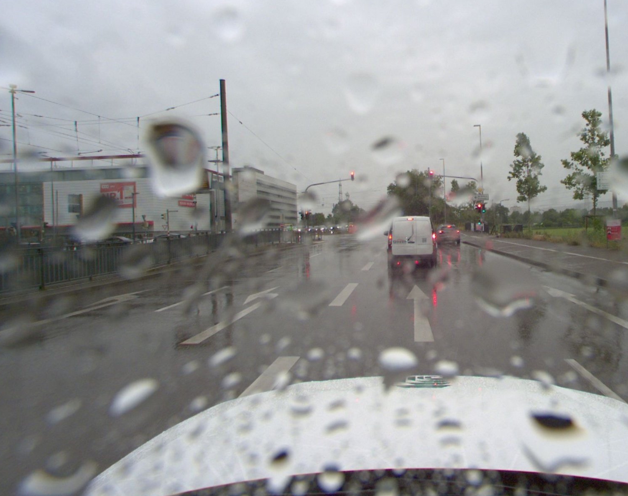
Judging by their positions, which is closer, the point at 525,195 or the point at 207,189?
the point at 207,189

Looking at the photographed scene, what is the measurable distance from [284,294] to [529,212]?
33.0m

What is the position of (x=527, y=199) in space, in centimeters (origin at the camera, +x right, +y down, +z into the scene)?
(1712, -383, 2972)

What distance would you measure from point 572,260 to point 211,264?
44.4 feet

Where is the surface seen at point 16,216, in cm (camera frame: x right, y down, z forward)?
(-2362, -279, 4010)

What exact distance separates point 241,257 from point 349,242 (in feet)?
152

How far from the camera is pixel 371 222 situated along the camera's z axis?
1391cm

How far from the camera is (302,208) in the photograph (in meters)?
40.5

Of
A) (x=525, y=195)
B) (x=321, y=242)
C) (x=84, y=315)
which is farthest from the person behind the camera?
(x=321, y=242)

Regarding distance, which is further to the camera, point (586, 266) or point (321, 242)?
point (321, 242)

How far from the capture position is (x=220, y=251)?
65.0 feet

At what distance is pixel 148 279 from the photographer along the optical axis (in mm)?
13594

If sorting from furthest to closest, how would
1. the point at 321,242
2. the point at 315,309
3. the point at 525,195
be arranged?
the point at 321,242 > the point at 525,195 > the point at 315,309

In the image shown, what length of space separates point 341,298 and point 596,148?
18570 millimetres

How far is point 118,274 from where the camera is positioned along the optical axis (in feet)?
44.4

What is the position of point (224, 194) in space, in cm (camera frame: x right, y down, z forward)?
(-416, -268, 2157)

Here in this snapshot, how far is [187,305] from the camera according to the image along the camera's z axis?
889 centimetres

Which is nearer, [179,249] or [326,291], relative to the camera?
[326,291]

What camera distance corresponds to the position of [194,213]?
1785 centimetres

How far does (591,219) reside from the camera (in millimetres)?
18448

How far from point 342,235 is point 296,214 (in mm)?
32940

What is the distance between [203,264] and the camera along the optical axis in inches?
663

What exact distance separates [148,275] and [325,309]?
26.1ft
